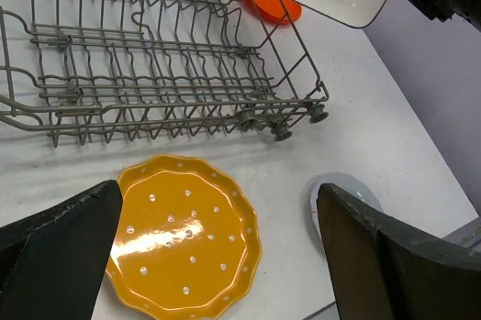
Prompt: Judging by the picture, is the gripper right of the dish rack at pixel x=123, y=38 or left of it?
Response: right

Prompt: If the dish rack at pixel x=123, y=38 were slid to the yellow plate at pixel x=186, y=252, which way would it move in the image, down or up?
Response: down

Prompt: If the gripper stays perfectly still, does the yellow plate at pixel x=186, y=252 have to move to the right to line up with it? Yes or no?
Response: yes

